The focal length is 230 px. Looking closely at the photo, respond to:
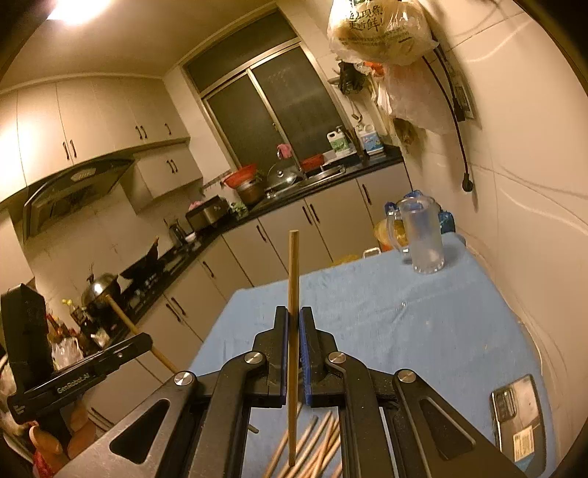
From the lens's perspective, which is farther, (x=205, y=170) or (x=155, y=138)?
(x=205, y=170)

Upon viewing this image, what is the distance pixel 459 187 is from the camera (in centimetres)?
56.4

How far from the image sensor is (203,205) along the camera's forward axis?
1604mm

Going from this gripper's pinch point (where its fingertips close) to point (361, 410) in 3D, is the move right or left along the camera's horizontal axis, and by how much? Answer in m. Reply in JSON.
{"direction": "right", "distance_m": 0.021}

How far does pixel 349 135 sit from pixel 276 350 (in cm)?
193.2

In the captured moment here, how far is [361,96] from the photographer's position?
1.349m

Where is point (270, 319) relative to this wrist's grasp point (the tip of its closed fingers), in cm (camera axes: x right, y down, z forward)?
(-4.9, 12.5, 41.5)

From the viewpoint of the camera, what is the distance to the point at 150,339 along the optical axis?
0.181m

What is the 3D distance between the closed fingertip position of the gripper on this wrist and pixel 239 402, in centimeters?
7.3

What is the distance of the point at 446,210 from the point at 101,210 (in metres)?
2.117

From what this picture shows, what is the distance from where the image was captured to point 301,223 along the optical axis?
1.542 m

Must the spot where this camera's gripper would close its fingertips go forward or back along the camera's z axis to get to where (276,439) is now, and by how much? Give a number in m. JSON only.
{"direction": "forward", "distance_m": 0.128}

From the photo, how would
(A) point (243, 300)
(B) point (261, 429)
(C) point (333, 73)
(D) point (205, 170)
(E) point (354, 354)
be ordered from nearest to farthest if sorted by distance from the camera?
(B) point (261, 429) → (E) point (354, 354) → (A) point (243, 300) → (C) point (333, 73) → (D) point (205, 170)

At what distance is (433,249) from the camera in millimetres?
400

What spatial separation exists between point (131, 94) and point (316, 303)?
6.995 ft

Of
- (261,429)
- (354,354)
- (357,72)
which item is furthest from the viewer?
(357,72)

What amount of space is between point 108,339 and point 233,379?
3.605ft

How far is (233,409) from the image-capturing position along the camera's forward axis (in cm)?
5.6

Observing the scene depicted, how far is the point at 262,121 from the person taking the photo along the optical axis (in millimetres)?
1791

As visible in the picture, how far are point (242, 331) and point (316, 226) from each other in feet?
3.604

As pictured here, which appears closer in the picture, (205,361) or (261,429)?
(261,429)

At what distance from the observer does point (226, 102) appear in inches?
68.29

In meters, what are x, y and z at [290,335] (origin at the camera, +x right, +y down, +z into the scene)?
(0.000, 0.043, 0.115)

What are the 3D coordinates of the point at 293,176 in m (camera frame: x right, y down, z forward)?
(0.036, -0.681, 1.909)

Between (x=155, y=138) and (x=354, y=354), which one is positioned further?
(x=155, y=138)

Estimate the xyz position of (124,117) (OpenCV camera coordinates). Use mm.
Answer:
(-1251, -1037, 1128)

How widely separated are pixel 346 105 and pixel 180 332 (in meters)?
1.984
